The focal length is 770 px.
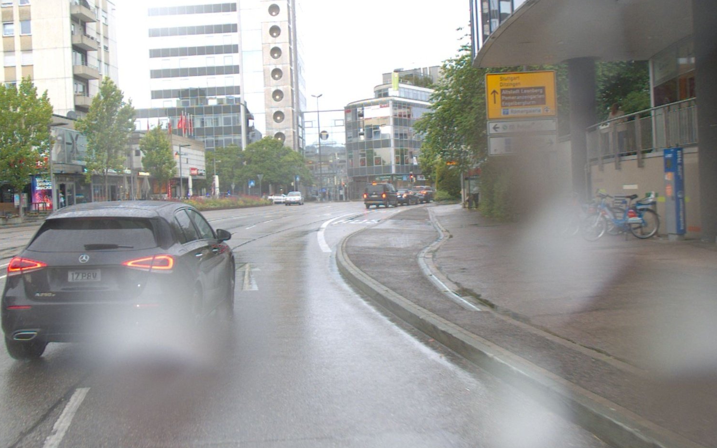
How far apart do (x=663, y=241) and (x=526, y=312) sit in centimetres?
835

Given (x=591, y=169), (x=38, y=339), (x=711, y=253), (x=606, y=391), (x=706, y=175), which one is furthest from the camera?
(x=591, y=169)

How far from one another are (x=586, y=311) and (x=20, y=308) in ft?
19.0

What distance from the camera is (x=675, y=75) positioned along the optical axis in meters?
22.6

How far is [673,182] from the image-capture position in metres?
16.6

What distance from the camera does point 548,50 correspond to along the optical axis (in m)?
22.4

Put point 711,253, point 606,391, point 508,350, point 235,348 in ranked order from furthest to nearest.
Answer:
point 711,253 → point 235,348 → point 508,350 → point 606,391

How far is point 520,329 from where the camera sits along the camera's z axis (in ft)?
25.5

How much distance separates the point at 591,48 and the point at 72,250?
19240mm

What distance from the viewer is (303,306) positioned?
10412 millimetres

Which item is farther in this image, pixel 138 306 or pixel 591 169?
pixel 591 169

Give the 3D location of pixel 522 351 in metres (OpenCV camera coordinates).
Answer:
(1.40, 1.04, 6.71)

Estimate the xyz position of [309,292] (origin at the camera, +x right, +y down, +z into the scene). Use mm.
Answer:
(-752, 994, 11826)

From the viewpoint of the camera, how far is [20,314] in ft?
20.8

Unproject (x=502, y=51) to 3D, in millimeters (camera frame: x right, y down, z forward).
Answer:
(4079, -4682, 22044)

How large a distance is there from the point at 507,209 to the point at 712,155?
1650cm

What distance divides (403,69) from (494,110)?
358cm

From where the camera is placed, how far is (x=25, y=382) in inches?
245

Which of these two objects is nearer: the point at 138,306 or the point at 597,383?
the point at 597,383

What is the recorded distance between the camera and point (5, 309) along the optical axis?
622cm

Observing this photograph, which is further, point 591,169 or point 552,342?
point 591,169

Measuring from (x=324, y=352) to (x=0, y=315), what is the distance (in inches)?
114

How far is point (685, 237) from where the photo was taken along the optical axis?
54.0 feet
